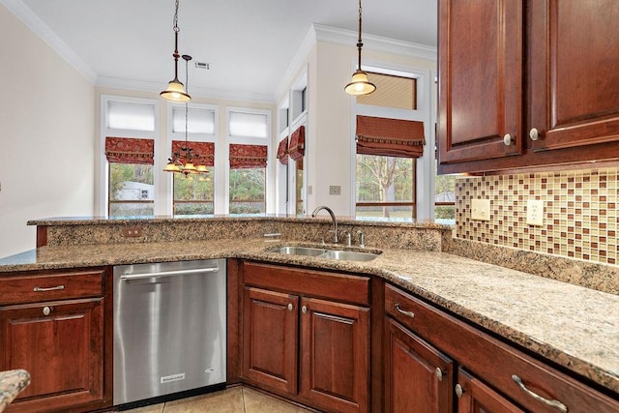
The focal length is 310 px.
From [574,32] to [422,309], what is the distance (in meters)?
1.06

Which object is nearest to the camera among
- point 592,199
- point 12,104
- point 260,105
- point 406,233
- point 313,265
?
point 592,199

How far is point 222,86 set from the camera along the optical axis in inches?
237

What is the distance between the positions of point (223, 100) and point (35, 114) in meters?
3.15

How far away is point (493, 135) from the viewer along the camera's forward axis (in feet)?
3.96

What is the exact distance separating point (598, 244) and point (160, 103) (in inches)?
257

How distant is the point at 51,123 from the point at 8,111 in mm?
881

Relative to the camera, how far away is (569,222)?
1300 mm

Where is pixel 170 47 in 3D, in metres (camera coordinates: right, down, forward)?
(-1.98, -2.26, 4.41)

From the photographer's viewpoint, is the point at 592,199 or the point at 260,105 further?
the point at 260,105

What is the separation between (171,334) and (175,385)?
33 centimetres

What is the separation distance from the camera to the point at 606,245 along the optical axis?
117cm

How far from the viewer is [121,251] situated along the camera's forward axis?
1.99 m

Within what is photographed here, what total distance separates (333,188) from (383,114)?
1.31 metres

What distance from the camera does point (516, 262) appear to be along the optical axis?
4.90 ft

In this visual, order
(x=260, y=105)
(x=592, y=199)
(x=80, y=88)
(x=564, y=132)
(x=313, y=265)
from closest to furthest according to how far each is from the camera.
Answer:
(x=564, y=132), (x=592, y=199), (x=313, y=265), (x=80, y=88), (x=260, y=105)

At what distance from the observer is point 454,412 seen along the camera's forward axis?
109cm

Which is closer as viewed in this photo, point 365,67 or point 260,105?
point 365,67

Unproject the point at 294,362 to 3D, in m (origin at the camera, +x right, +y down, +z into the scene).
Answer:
(-0.09, 0.92, 1.82)

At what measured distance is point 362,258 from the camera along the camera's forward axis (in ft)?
7.00

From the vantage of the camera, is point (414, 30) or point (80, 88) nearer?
point (414, 30)

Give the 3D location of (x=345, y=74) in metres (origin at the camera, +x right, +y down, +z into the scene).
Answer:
(0.47, -1.70, 3.99)

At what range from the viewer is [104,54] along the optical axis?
15.3 feet
